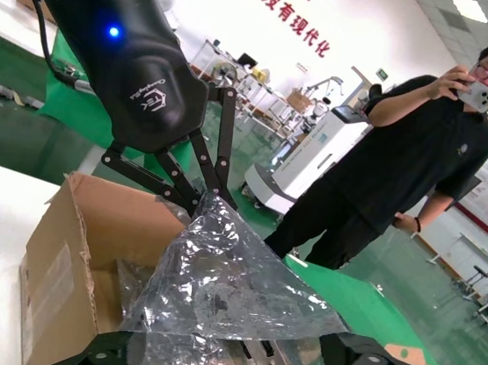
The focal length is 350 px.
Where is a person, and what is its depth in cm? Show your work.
Position in the image: (389, 154)
Edges: (365, 136), (455, 198)
Apparent size = √((455 - 365)² + (198 - 136)²) = 109 px
Actual size ≈ 49.5 cm
Depth = focal length × actual size / apparent size = 350 × 49.5 / 109 = 158.9 cm
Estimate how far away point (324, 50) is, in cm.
657.4
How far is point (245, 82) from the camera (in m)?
5.749
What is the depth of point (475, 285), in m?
6.219
